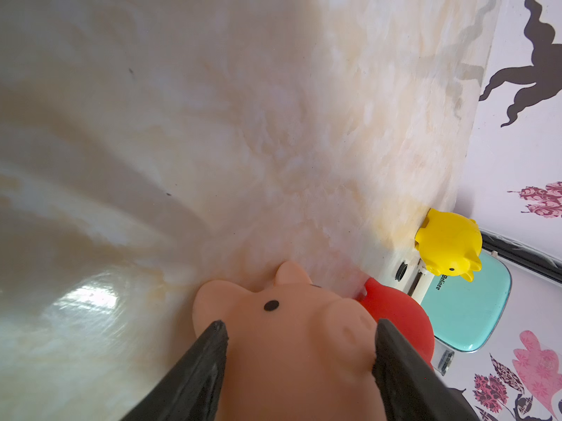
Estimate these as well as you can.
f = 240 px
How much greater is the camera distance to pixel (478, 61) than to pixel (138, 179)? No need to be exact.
23 cm
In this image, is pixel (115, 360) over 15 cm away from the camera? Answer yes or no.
no
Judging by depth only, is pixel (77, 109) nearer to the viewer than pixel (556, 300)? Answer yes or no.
yes
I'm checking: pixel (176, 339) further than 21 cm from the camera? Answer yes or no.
no
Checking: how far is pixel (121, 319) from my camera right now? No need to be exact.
10 cm
